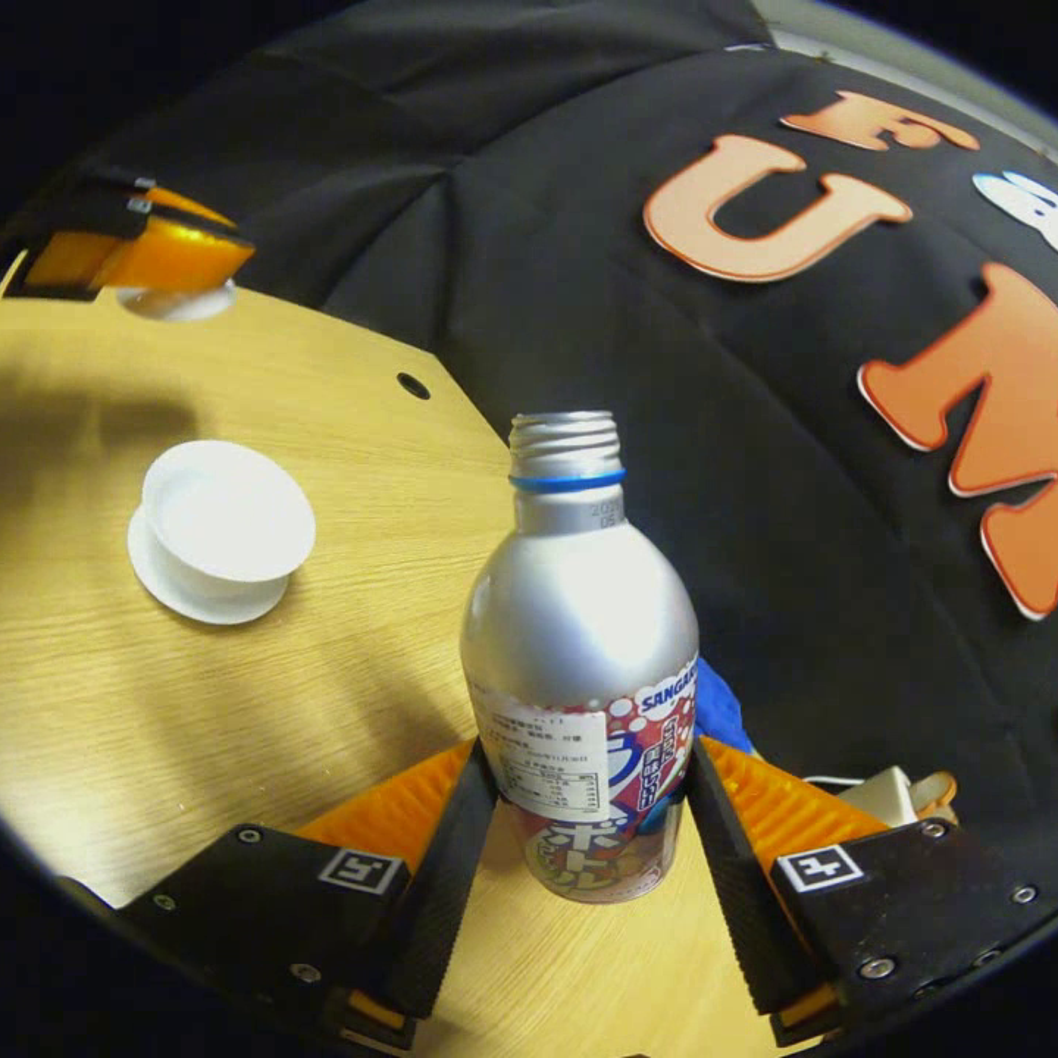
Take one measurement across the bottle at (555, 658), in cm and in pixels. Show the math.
Real span ~ 5.6 cm
Endpoints: (462, 658), (700, 658)
Span in pixels = 700 - 462 = 238 px
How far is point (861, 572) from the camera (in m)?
0.416
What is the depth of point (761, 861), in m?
0.072
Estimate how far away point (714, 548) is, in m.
0.500
